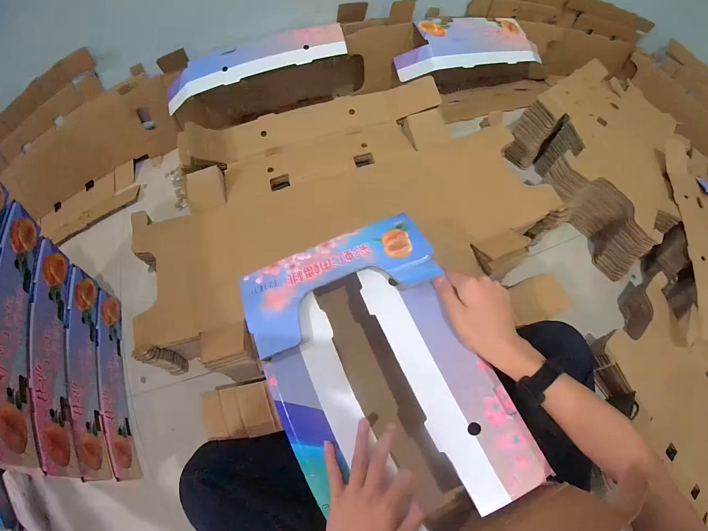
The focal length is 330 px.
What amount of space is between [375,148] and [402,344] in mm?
448

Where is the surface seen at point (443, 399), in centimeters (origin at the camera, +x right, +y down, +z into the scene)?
(8.9, 14.2, 32.0)

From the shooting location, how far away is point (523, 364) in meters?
0.307

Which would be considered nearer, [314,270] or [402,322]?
[402,322]

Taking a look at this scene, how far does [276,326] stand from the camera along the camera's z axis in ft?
1.261

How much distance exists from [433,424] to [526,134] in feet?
2.473

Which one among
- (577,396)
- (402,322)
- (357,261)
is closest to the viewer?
(577,396)

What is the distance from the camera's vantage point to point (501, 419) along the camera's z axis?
0.981 feet

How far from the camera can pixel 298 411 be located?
0.343m

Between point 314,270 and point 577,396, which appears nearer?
point 577,396

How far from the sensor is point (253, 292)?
41.7 centimetres

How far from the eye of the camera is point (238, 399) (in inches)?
17.40

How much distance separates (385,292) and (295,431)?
0.641 feet

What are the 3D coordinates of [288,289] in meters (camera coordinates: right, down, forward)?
(-0.082, 0.030, 0.409)

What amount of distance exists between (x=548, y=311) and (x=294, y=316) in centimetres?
38.5

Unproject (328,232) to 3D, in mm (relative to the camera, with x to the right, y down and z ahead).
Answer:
(-47, -61, 614)

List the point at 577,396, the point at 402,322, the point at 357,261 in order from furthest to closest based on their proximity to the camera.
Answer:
the point at 357,261 → the point at 402,322 → the point at 577,396

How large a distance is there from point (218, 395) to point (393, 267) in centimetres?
32.4

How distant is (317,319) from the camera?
394 millimetres

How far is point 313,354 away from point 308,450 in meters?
0.112

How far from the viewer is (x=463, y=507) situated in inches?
10.39

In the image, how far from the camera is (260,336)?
14.91 inches
